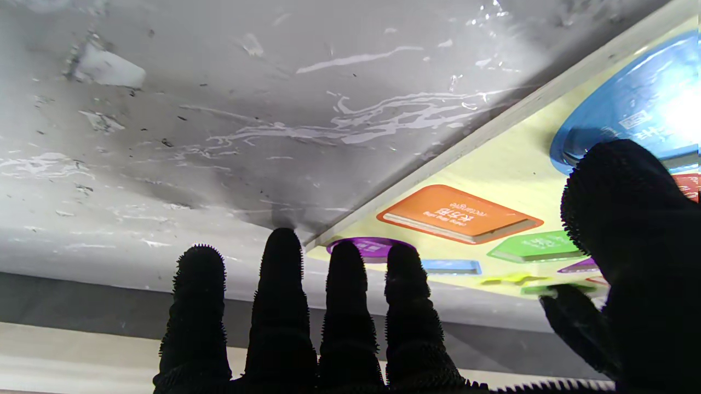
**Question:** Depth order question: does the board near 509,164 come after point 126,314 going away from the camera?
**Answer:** No

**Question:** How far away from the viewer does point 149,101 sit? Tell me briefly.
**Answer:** Around 77 millimeters.

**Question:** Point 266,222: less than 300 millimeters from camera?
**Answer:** Yes

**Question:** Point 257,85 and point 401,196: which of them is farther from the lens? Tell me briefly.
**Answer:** Point 401,196 lies farther out.

